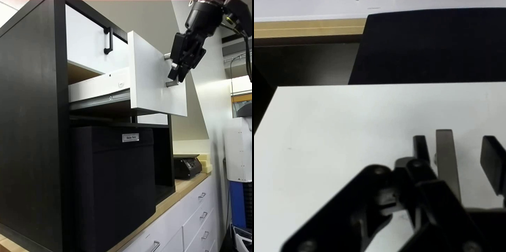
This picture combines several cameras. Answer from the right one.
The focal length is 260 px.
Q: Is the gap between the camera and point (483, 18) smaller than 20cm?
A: No
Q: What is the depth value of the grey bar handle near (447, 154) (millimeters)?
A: Close to 163mm.
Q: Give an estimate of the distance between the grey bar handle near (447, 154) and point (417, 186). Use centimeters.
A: Best guess: 6.8cm.
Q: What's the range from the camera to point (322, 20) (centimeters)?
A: Its depth is about 70.4cm.
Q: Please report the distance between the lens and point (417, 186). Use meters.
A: Depth: 0.101m.
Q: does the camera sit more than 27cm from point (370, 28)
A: Yes
